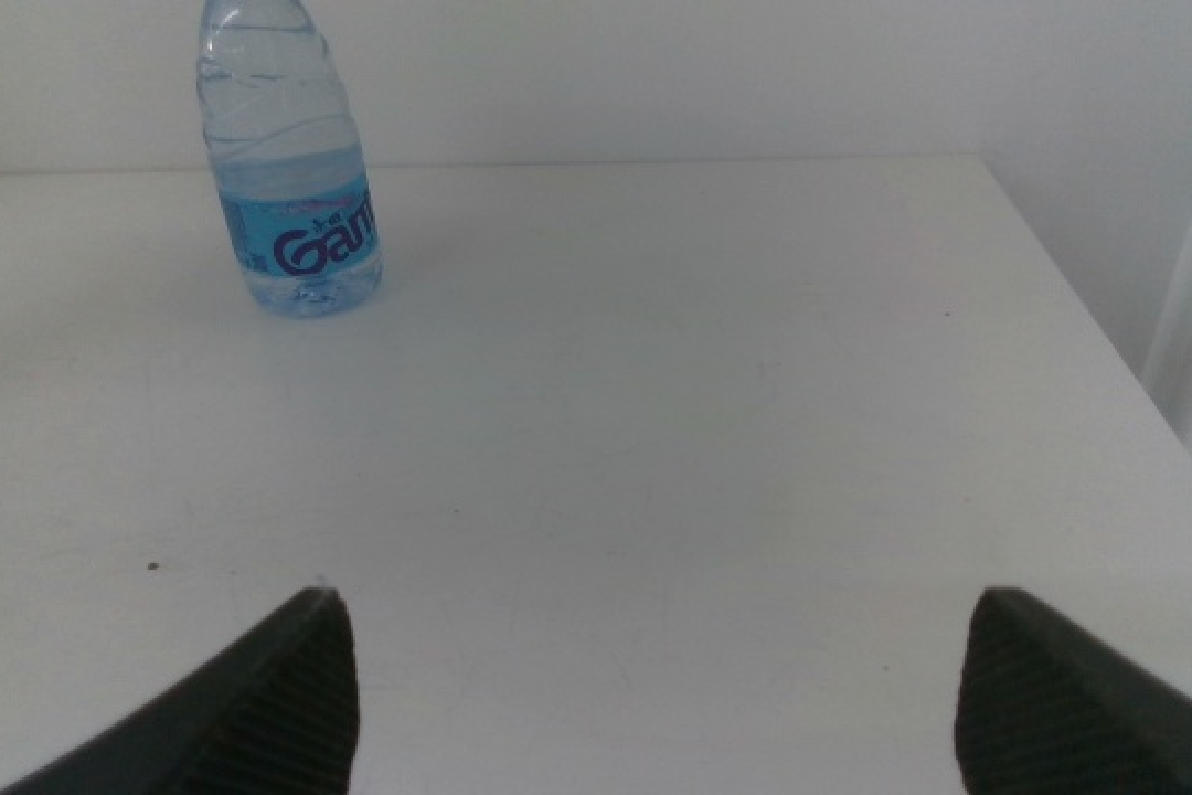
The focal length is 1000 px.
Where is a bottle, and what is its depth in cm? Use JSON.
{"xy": [279, 124], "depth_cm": 42.6}
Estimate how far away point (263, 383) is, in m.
0.422
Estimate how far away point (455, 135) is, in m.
0.616
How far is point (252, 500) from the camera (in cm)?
36.2
